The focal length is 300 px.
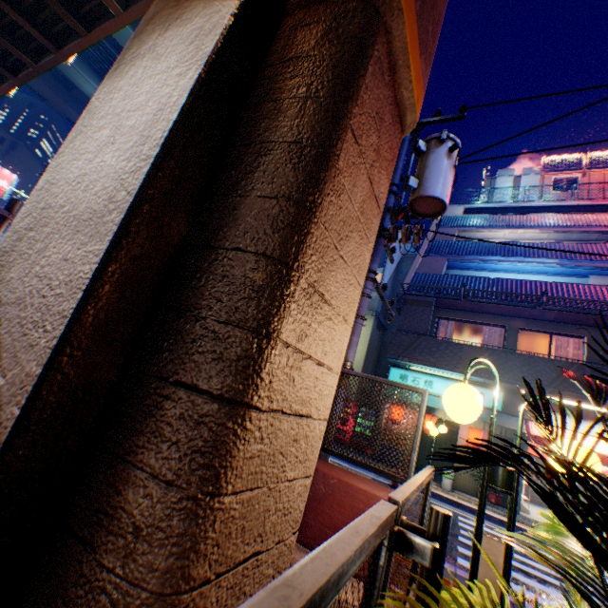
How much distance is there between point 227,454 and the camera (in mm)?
1471

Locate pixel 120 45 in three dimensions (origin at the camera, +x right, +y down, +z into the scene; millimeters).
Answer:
(-15873, -22354, 26250)

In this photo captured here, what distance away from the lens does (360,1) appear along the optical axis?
2.29 m

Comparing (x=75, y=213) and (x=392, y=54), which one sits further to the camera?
(x=392, y=54)

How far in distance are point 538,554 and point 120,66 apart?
453 cm

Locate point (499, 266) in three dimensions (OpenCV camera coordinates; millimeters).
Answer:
(9839, -1891, 15320)

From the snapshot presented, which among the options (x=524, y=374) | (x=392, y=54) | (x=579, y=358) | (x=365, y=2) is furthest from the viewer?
(x=579, y=358)

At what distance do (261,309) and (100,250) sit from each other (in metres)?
0.92

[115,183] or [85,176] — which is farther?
[85,176]

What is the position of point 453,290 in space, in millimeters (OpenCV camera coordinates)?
(5983, -551, 12156)

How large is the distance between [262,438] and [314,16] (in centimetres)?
308

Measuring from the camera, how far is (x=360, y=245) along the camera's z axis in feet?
8.48

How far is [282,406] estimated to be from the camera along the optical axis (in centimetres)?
182

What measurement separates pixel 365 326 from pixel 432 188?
11.7m

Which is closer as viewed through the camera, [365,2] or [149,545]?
[149,545]

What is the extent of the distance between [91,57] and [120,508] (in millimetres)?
42784

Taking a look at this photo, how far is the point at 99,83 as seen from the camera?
3139cm

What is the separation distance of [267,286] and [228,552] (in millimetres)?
1373

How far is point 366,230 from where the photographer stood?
105 inches

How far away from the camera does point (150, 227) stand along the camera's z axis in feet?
5.87

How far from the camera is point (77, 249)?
68.8 inches

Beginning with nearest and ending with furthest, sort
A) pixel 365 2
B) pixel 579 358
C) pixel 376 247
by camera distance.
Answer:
pixel 365 2, pixel 376 247, pixel 579 358

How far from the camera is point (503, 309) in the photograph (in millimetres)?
12508
